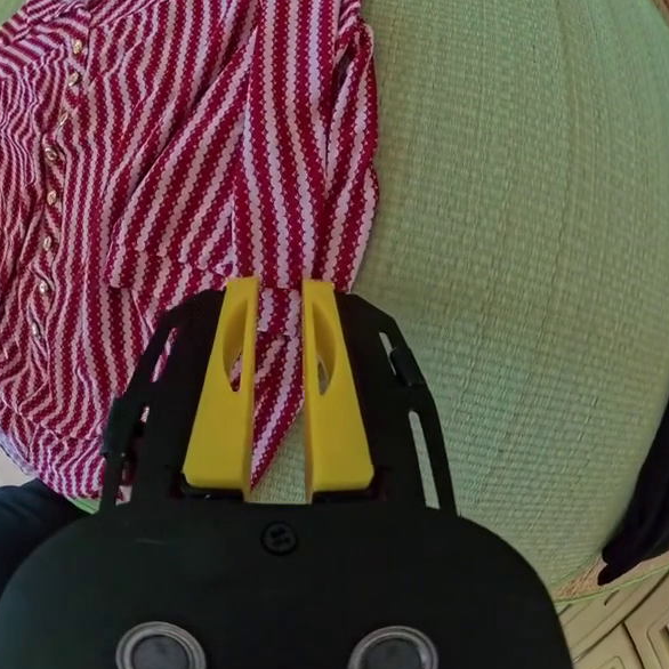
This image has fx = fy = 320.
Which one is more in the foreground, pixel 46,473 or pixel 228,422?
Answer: pixel 228,422
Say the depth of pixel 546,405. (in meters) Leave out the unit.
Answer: 0.160
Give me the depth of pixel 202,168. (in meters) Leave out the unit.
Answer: 0.139
